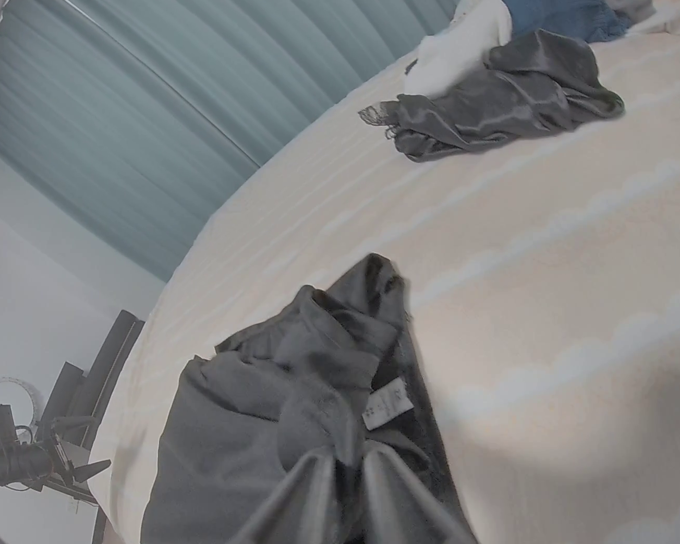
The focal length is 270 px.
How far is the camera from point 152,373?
49.3 cm

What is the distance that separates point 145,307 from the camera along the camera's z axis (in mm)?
2125

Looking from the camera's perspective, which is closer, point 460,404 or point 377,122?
point 460,404

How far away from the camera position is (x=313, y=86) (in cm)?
131.4

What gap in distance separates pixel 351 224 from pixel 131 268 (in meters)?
2.695

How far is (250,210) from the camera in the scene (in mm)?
726

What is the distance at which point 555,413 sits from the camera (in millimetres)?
81

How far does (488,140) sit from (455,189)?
0.190ft

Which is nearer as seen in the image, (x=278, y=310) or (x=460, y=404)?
(x=460, y=404)

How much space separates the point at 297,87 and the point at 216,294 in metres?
1.343

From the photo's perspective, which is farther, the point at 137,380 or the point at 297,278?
the point at 137,380

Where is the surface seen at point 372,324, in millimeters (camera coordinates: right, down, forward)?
(20, 31, 159)

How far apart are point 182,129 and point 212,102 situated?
0.264 metres

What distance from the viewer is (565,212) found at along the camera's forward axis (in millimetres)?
132

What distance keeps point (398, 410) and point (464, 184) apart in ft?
0.588

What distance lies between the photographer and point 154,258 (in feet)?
7.150

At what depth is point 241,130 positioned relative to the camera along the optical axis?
1.477 m

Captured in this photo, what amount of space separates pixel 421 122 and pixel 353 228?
0.420ft

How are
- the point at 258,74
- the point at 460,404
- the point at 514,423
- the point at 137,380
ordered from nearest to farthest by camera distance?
the point at 514,423 → the point at 460,404 → the point at 137,380 → the point at 258,74

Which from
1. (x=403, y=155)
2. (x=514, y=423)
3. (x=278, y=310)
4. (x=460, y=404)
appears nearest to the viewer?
(x=514, y=423)

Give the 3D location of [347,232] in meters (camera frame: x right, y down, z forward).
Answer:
(0.007, -0.041, 0.281)

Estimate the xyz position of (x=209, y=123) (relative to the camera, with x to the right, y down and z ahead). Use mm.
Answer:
(-764, -900, 1434)

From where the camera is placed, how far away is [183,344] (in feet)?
1.444
